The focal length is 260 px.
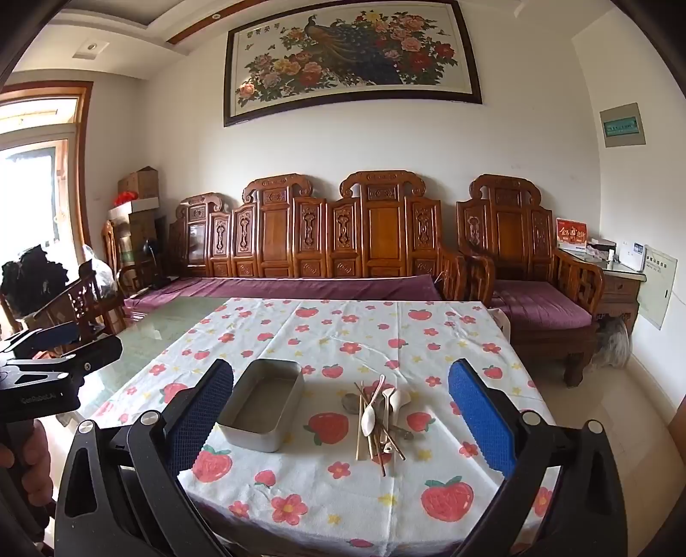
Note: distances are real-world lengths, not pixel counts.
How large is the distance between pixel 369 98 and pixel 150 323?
1723mm

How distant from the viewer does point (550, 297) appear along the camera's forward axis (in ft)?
3.500

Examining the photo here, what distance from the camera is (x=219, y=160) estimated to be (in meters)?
1.688

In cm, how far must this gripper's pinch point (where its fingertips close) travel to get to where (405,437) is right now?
36.0

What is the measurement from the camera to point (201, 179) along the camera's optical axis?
1765mm

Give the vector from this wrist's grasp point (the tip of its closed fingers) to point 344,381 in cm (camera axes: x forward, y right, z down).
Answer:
(43.4, 0.4, 16.8)

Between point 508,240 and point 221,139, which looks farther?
point 221,139

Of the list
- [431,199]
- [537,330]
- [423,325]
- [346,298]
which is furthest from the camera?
[431,199]

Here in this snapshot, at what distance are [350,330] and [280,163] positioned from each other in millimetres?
1370

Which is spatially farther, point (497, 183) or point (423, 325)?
point (497, 183)

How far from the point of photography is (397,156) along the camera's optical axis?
57.86 inches

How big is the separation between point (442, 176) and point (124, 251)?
8.050 feet

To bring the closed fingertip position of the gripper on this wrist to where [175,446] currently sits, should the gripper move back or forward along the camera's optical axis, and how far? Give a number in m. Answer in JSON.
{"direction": "back", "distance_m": 0.068}

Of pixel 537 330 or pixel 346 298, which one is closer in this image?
pixel 537 330

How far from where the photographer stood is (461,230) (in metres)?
1.455

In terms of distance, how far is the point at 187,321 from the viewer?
0.877 metres

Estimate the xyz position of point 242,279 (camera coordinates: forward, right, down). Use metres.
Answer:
(1.698, -0.669, -0.062)

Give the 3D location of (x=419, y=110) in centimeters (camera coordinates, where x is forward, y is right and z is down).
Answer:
(133.2, 49.0, -112.5)

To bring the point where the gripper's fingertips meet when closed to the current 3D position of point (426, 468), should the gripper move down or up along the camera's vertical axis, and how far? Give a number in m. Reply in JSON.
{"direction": "down", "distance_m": 0.247}

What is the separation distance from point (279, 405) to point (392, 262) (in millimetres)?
1220

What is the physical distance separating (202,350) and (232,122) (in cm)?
170.5

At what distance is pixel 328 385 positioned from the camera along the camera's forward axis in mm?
553

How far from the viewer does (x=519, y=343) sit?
3.091ft

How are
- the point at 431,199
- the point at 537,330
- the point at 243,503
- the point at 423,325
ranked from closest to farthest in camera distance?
the point at 243,503 → the point at 423,325 → the point at 537,330 → the point at 431,199

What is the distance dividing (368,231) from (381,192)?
0.849 feet

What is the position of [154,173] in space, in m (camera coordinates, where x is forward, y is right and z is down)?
(1.774, -1.694, -1.044)

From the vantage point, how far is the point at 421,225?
4.923 ft
